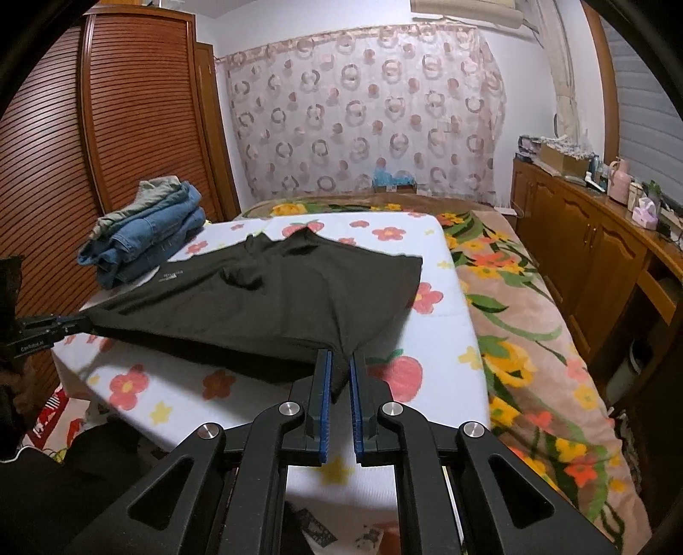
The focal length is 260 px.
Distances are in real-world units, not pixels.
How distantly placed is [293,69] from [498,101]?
164.0cm

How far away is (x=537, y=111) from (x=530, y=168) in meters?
0.618

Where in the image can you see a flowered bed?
(533, 341)

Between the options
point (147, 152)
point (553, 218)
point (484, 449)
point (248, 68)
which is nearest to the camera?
point (484, 449)

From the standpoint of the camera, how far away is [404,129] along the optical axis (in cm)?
174.5

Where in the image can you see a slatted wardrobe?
(106, 127)

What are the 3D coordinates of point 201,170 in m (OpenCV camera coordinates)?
(-0.752, -0.661, 1.231)

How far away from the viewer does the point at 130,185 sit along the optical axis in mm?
801

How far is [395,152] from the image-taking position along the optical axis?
6.120ft

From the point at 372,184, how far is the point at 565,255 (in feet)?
4.991

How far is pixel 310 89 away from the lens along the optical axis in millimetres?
1711

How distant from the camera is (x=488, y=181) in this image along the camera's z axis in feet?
5.814

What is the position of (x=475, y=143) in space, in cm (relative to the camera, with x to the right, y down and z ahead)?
(104.3, -113.5, 165.0)

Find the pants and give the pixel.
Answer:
[265, 299]

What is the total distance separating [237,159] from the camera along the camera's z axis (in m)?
2.192

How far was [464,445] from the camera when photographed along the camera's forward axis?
6.0cm

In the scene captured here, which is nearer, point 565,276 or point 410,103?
point 565,276

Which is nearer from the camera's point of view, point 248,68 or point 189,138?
point 189,138

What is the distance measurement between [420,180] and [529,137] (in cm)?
97.5

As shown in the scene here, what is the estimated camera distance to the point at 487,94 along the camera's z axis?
1.402 m

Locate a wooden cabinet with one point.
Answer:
[598, 255]
